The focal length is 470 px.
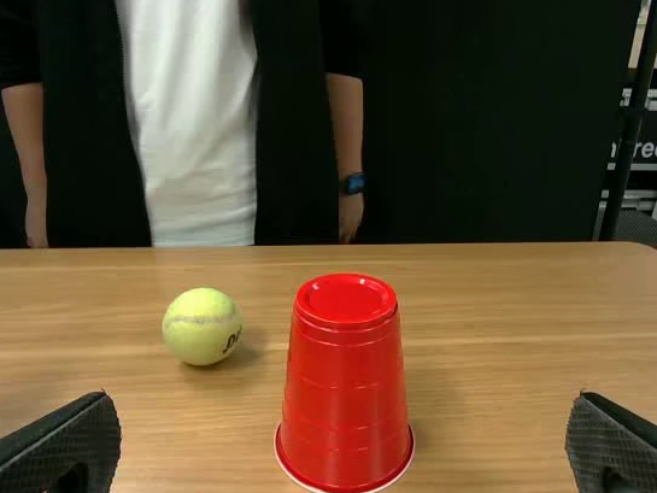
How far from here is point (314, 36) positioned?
616mm

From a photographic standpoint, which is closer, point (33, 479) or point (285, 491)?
point (33, 479)

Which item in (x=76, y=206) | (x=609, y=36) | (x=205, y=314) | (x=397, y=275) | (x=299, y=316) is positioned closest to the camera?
(x=299, y=316)

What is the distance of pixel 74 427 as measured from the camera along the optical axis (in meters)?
0.08

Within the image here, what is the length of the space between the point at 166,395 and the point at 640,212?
7.477ft

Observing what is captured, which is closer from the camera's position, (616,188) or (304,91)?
(304,91)

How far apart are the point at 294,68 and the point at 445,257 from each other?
318mm

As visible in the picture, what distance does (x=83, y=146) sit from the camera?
62.4 cm

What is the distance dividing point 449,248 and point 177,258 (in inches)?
14.06

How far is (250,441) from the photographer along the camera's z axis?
0.33m

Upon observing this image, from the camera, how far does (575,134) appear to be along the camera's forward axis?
0.80 meters

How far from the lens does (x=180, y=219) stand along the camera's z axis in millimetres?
667

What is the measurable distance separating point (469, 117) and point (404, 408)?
0.61 m

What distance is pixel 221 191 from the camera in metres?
0.66

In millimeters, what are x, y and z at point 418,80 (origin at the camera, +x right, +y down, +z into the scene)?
(146, -270, 753)

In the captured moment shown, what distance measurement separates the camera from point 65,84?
592 mm

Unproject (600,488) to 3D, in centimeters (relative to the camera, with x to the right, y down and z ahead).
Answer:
(4.8, 4.3, 8.1)

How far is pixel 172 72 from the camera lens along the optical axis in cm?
58.6

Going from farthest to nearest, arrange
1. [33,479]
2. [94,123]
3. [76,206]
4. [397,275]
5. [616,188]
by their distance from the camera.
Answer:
[616,188]
[76,206]
[94,123]
[397,275]
[33,479]

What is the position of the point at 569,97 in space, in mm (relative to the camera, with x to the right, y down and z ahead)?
(406, -252, 771)

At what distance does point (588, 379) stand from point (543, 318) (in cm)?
9.3

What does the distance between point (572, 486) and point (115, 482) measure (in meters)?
0.29
